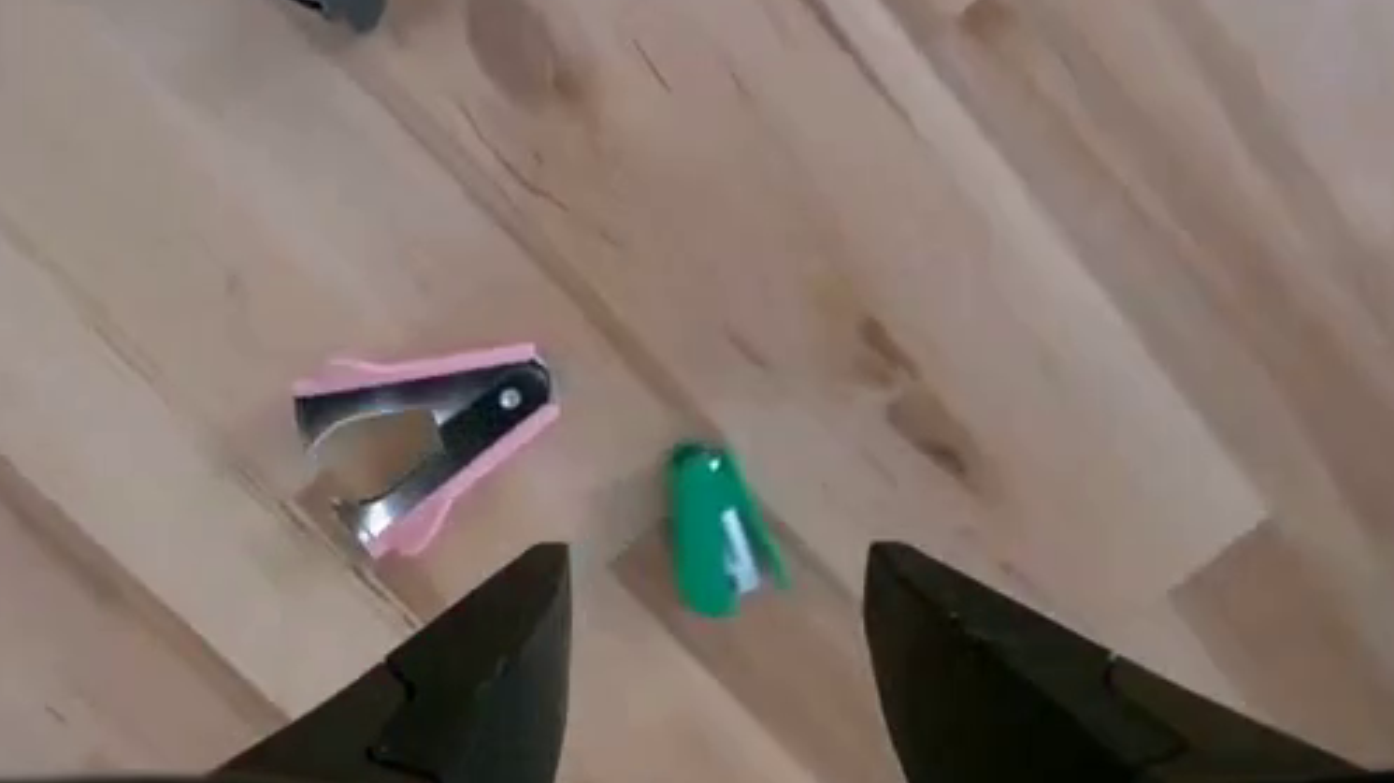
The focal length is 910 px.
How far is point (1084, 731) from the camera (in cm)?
6.3
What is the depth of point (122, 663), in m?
0.231
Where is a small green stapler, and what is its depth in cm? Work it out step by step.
Position in the image: (711, 526)
Edges: (671, 541), (761, 511)
Apparent size = sqrt((761 - 671)**2 + (541 - 511)**2) = 95 px
True size ~ 2.2 cm
Distance = focal length * true size / apparent size = 910 * 2.2 / 95 = 21.1 cm
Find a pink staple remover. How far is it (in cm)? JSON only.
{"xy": [492, 413], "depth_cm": 20.3}
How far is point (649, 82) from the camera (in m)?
0.200
